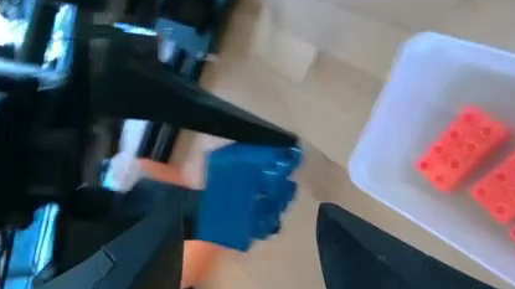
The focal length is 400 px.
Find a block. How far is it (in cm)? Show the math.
Pixel: (473, 135)
Edges: (429, 179), (491, 118)
Size in the image = √((491 - 429)² + (179 - 118)²) = 87 px
Actual size ≈ 6.3 cm
Depth = focal length · actual size / size in the image = 400 · 6.3 / 87 = 29.0 cm
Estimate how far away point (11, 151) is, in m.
0.154
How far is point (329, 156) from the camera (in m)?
0.430
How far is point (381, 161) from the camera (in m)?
0.347
